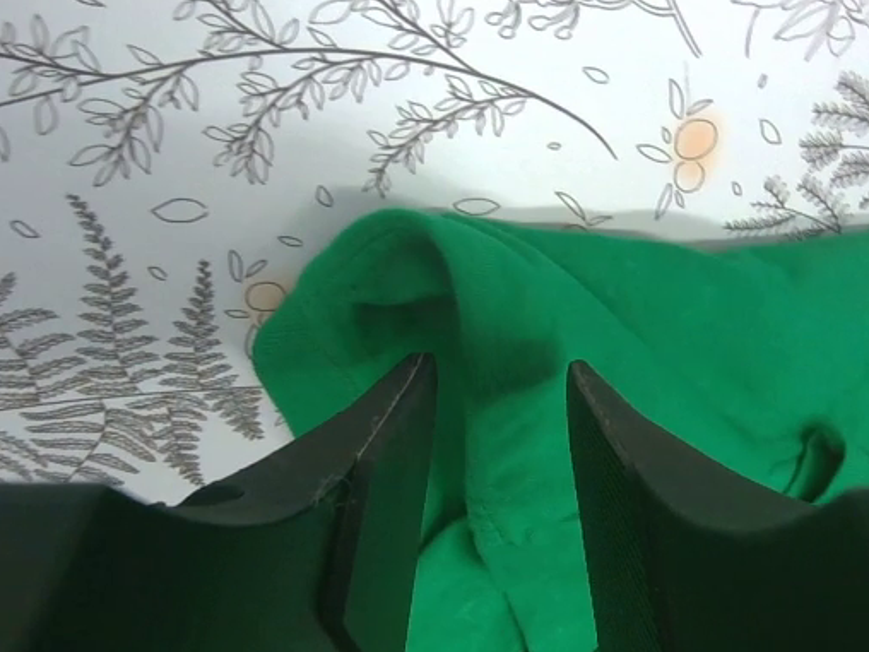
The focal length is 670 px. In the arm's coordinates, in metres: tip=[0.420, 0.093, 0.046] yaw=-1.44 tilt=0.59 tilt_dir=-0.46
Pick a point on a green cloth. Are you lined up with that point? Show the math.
Green cloth: pixel (828, 365)
Spot straight below the gripper: (489, 362)
Offset right in the image ≈ 0.118 m
Offset up in the image ≈ -0.029 m
Image right, in the arm's axes = (cos(yaw), sin(yaw)) = (cos(-1.44), sin(-1.44)) = (0.130, -0.991)
Image up, in the arm's axes = (-sin(yaw), cos(yaw)) = (0.991, 0.130)
Move = offset right * image right + offset up * image up = 0.118 * (0.130, -0.991) + (-0.029) * (0.991, 0.130) = (-0.013, -0.121) m
New position = tip + move = (0.420, 0.093) + (-0.013, -0.121) = (0.407, -0.028) m
Distance to move = sqrt((-0.013)^2 + (-0.121)^2) = 0.122 m
Lined up (within 0.02 m)? 0.122 >= 0.02, so no
